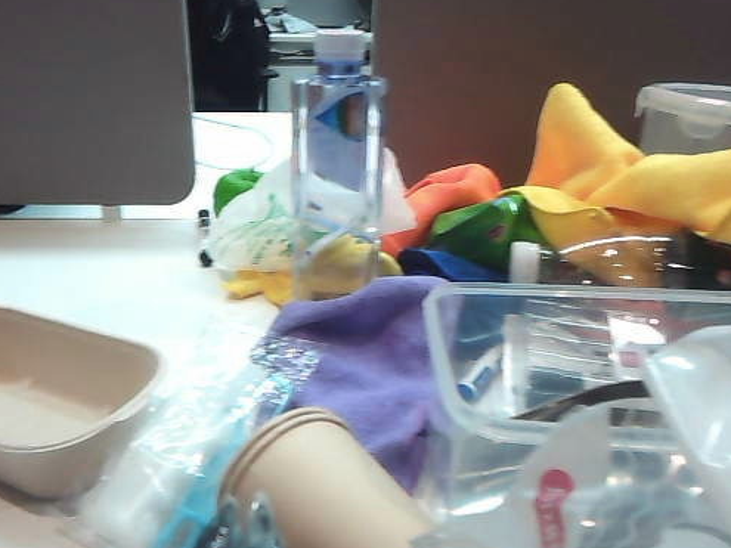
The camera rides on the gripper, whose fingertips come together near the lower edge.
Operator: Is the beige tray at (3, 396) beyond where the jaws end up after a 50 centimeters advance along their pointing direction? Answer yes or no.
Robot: no
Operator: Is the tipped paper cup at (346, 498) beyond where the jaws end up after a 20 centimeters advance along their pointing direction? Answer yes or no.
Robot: no
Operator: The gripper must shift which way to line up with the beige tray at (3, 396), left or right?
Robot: left
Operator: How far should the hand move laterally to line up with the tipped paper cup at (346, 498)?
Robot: right 0.9 inches
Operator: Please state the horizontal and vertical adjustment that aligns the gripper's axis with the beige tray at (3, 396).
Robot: left 7.8 inches, down 8.4 inches
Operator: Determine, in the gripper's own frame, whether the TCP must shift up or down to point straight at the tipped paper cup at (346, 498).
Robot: down
